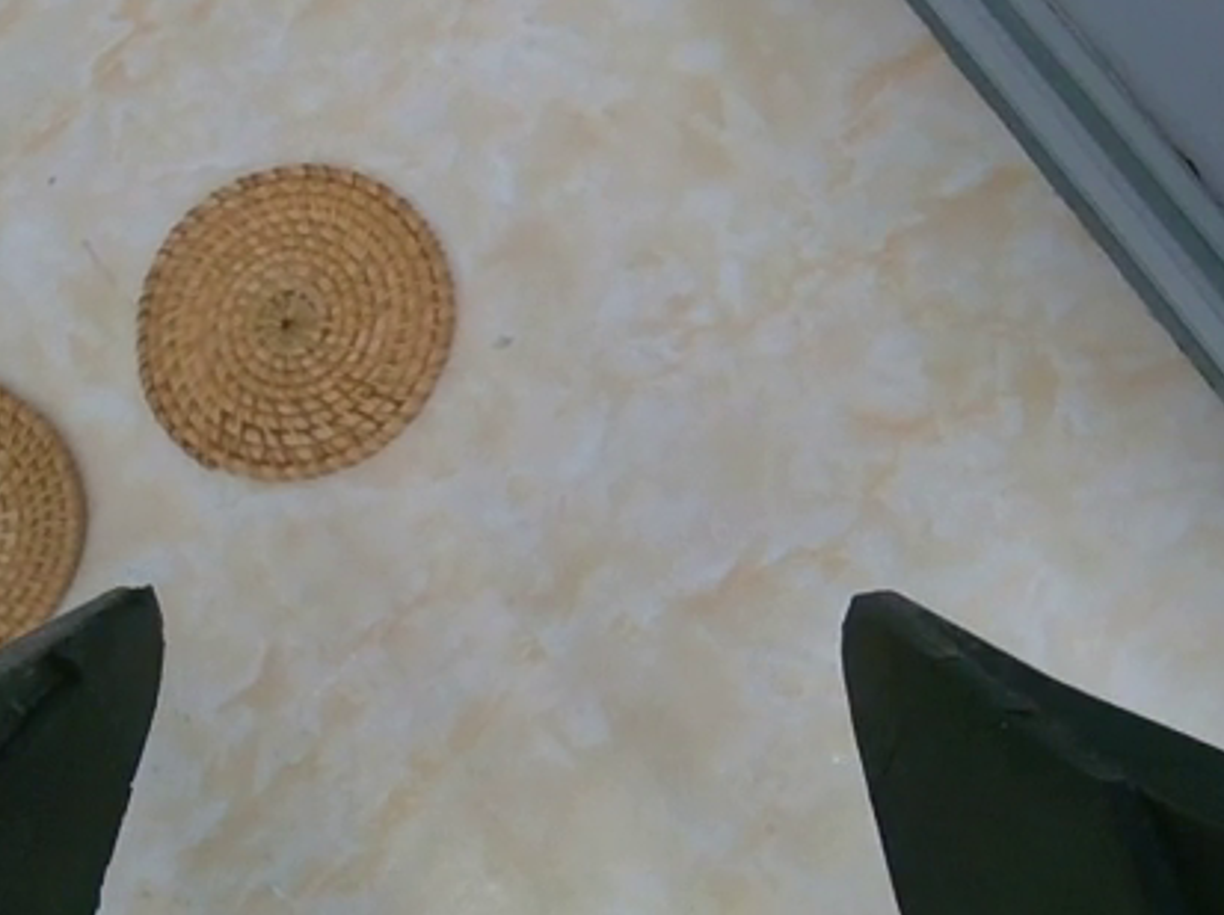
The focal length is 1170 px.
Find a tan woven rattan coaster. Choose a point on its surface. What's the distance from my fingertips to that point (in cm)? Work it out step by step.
Where the fingertips would meet: at (501, 614), depth ≈ 14.9 cm
Tan woven rattan coaster: at (297, 300), depth ≈ 37.8 cm
Forward = object depth − fingertip depth = 37.8 − 14.9 = 22.9 cm
Right of the fingertips ≈ -7.2 cm
Down from the fingertips ≈ -7.1 cm
Total distance = √(forward² + right² + down²) = √(22.9² + (-7.2)² + (-7.1)²) = 25.0 cm
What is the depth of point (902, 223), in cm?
35.9
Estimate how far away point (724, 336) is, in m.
0.36
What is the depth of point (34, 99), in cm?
41.4
